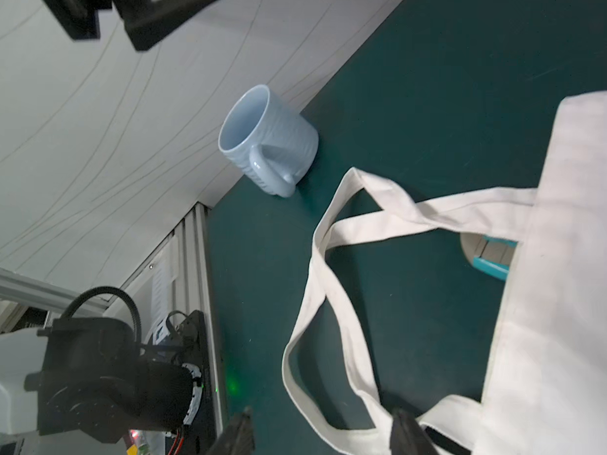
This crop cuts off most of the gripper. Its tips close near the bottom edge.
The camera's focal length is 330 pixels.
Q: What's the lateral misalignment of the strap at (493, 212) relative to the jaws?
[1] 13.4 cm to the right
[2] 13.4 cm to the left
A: 1
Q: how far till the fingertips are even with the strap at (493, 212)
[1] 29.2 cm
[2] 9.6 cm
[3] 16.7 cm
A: 3
